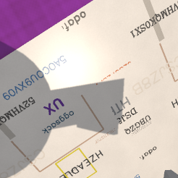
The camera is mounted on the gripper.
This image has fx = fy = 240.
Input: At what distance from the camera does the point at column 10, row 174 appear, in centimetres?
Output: 16 centimetres
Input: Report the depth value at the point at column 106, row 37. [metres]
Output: 0.14 metres
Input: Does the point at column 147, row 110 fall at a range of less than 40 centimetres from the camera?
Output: yes
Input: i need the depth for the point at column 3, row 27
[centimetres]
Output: 13 centimetres
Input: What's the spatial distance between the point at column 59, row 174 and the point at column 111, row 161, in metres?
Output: 0.04 metres
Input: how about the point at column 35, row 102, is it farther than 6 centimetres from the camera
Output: yes
